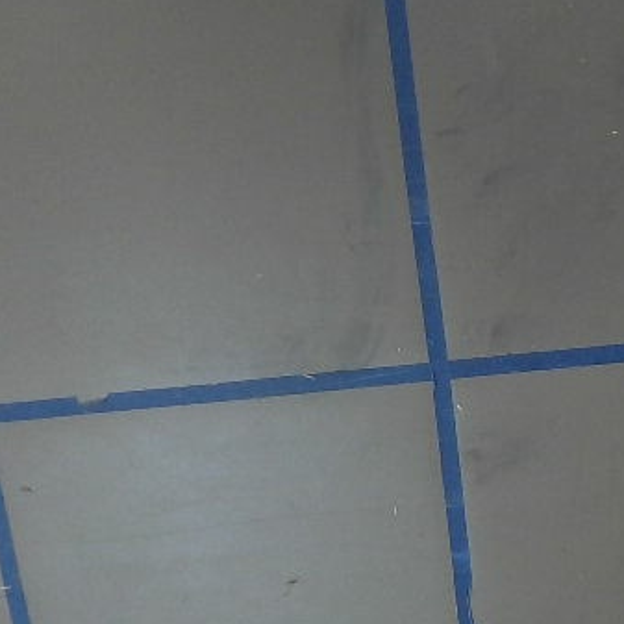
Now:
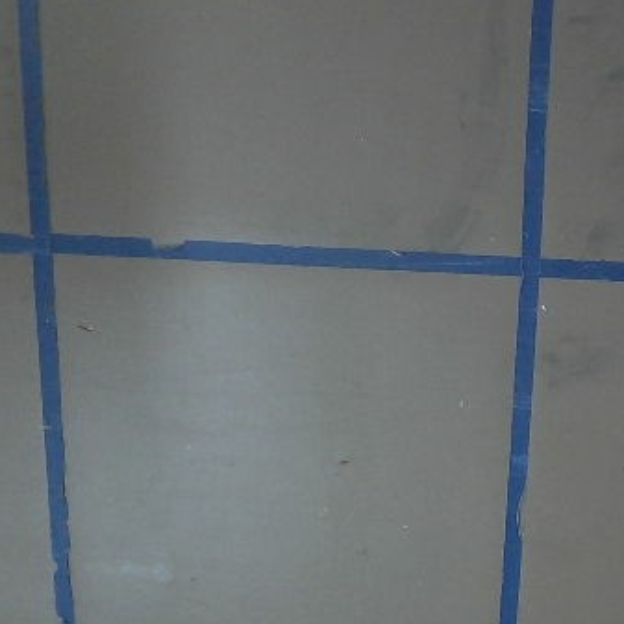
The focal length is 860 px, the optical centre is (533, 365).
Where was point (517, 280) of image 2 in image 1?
[429, 385]
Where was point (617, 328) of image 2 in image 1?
[534, 417]
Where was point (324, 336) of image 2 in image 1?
[254, 464]
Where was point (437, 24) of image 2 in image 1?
[312, 158]
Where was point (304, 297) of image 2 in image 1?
[228, 430]
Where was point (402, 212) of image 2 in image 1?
[308, 337]
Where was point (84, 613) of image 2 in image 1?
out of view
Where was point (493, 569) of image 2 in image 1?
out of view
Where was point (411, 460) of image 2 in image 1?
[357, 570]
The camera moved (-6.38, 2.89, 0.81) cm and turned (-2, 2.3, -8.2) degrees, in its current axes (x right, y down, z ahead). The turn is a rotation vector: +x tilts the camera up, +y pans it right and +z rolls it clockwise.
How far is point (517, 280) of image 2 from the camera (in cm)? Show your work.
In image 1: (429, 385)
Lens distortion: small
With the camera's turn undone = (429, 385) rotated by (2, -2.3, 8.2) degrees = (394, 338)
Shift in x = 394 - 517 = -123 px
Pixels from centre = 394 - 533 = -139 px
Depth = (focal length × move right - pixels from centre × move ahead) / shift = (860 × (-6.38) - (-139) × 0.81) / (-123) = (-5486.8 - (-112.59)) / (-123) = -5374.21 / (-123) = 43.7 cm
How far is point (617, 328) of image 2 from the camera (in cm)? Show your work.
In image 1: (534, 417)
Lens distortion: small
With the camera's turn undone = (534, 417) rotated by (2, -2.3, 8.2) degrees = (494, 384)
Shift in x = 494 - 617 = -123 px
Pixels from centre = 494 - 533 = -39 px
Depth = (focal length × move right - pixels from centre × move ahead) / shift = (860 × (-6.38) - (-39) × 0.81) / (-123) = (-5486.8 - (-31.59)) / (-123) = -5455.21 / (-123) = 44.4 cm
